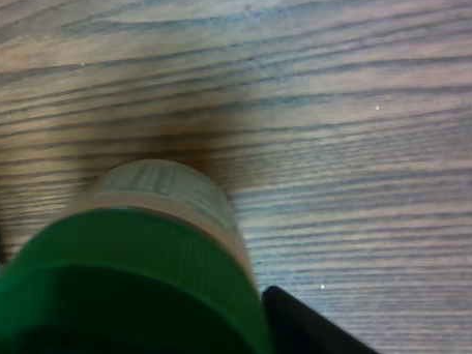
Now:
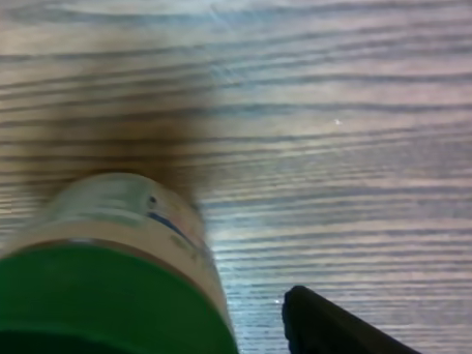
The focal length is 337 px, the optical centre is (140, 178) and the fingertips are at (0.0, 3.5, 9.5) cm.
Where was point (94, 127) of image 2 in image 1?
[139, 126]
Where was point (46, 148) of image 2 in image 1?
[96, 147]
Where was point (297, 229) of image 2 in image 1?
[339, 214]
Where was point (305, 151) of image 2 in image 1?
[344, 137]
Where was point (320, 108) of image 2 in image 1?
[357, 94]
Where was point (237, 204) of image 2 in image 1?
[277, 192]
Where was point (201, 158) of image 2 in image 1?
[240, 150]
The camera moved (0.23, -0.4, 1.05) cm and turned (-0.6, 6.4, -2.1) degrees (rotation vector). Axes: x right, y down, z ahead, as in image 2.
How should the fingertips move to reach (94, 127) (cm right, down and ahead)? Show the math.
Match in image 1: (139, 126)
Lens distortion: small
With the camera's turn undone = (139, 126) rotated by (0.6, -6.4, 2.1) degrees = (103, 121)
Disparity in x = 103 - 94 = 9 px, too small to triangulate
Depth ≈ 12.1 cm
Right of the camera = (x - centre x) × depth / focal length = (94 - 140) × 12.1 / 337 = -1.7 cm
Down from the camera = (y - centre y) × depth / focal length = (127 - 178) × 12.1 / 337 = -1.8 cm
Offset = (right, down, depth) - fingertips = (-1.7, -1.8, 12.1) - (0.0, 3.5, 9.5) = (-1.7, -5.3, 2.6) cm
Between the fingers? no
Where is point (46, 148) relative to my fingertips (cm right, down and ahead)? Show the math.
Match in image 1: (96, 147)
Lens distortion: small, but the point shifts too little to triangulate reliably
Depth ≈ 12.4 cm
Right of the camera = (x - centre x) × depth / focal length = (46 - 140) × 12.4 / 337 = -3.5 cm
Down from the camera = (y - centre y) × depth / focal length = (148 - 178) × 12.4 / 337 = -1.1 cm
Offset = (right, down, depth) - fingertips = (-3.5, -1.1, 12.4) - (0.0, 3.5, 9.5) = (-3.5, -4.6, 2.9) cm
Between the fingers? no
